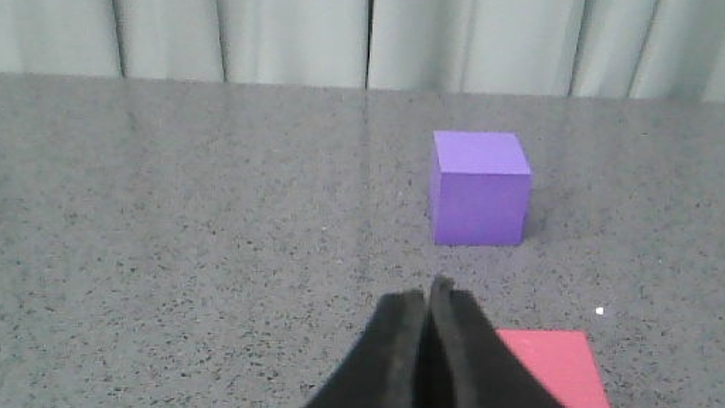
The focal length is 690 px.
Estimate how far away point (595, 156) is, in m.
0.614
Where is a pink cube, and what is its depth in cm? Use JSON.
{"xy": [557, 357], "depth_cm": 31.4}
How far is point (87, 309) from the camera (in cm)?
40.8
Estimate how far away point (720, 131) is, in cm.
67.8
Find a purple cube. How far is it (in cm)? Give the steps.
Location: (482, 172)
Endpoints: (480, 132), (480, 244)
Size in pixels = 244 - 132 = 112 px
Real size ≈ 8.1 cm
Distance from the camera = focal length × real size / size in pixels = 690 × 8.1 / 112 = 49.9 cm
